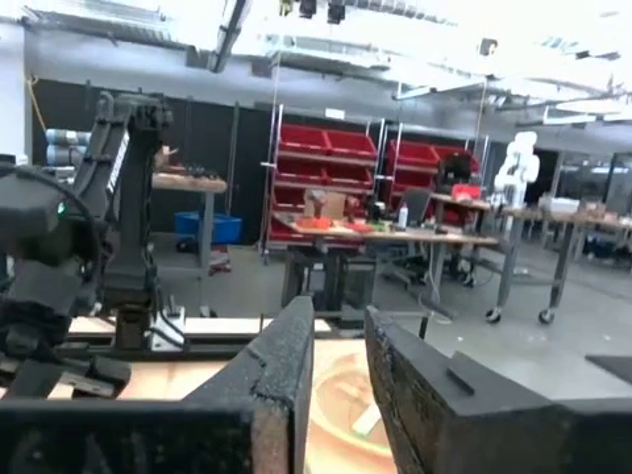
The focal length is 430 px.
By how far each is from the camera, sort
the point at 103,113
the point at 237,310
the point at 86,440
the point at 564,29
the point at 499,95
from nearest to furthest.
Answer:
the point at 86,440
the point at 103,113
the point at 237,310
the point at 564,29
the point at 499,95

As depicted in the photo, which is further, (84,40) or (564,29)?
(84,40)

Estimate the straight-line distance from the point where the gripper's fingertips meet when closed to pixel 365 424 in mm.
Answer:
258

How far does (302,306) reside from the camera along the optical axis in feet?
0.324

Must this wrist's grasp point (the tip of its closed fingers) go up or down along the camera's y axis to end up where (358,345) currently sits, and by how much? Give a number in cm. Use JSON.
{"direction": "down", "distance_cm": 10.3}

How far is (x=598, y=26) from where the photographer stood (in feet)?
13.132

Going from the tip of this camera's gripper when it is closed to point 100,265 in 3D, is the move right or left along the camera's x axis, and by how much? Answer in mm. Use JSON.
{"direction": "left", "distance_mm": 203}

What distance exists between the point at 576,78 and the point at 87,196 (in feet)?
18.196

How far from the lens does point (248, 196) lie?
15.219 feet

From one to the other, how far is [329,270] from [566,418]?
3.008m

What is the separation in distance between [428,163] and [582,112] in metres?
2.159

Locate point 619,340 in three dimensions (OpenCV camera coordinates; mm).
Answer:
(2375, 813, 3458)

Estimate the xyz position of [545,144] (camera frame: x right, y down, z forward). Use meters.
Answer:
(2.799, -1.134, 5.364)

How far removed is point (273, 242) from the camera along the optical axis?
430.9cm

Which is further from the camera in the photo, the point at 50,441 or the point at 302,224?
the point at 302,224

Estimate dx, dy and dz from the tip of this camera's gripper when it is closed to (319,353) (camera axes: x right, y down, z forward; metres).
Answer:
(-0.001, 0.104, 0.342)

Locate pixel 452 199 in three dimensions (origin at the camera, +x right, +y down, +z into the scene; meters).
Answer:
(1.144, -0.316, 3.677)

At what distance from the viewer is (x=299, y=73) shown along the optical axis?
16.806ft

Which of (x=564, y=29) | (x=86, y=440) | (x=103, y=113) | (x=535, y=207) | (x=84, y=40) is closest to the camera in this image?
(x=86, y=440)

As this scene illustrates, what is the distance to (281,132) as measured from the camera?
14.338 feet

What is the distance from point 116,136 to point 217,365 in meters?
0.380

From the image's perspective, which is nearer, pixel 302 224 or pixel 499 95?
pixel 302 224

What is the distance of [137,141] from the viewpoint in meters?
0.617

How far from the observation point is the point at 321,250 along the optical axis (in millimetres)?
3193

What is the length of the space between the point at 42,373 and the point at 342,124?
4.690 meters

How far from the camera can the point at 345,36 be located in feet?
14.939

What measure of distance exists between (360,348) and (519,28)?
4.607m
